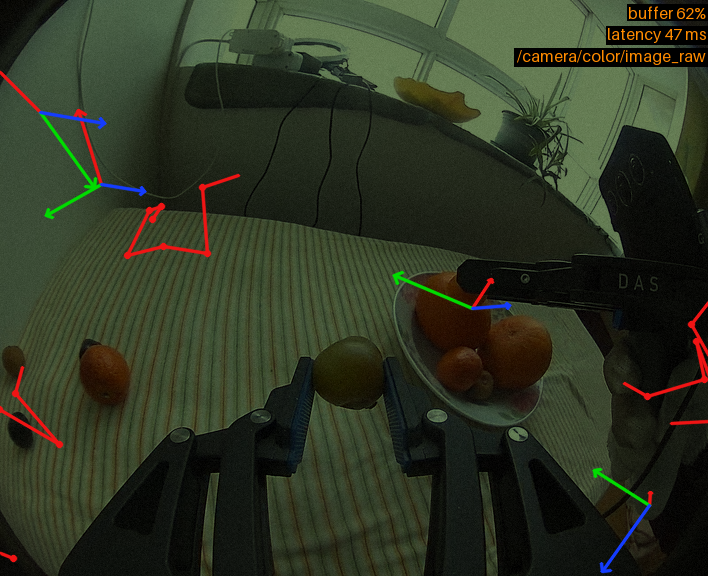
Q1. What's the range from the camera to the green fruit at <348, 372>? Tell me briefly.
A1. Looks like 10.6 centimetres.

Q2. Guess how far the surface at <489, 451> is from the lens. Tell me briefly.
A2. It's about 6.3 centimetres away.

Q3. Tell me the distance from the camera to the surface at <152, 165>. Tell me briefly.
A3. Looks like 34.7 centimetres.

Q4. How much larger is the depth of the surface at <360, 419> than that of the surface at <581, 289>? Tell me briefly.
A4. Depth difference is 9.9 centimetres.

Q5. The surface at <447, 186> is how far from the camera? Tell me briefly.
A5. 50.0 centimetres, roughly.

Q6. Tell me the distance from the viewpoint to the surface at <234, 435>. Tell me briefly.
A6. I'd say 6.7 centimetres.

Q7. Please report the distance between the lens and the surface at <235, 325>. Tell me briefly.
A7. The camera is 20.5 centimetres from the surface at <235, 325>.

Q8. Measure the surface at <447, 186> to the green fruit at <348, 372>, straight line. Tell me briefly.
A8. Best guess: 50.9 centimetres.

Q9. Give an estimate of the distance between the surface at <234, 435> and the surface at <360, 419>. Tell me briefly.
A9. My estimate is 12.7 centimetres.

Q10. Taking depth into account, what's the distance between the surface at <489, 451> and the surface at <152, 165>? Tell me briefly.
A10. roughly 55.2 centimetres

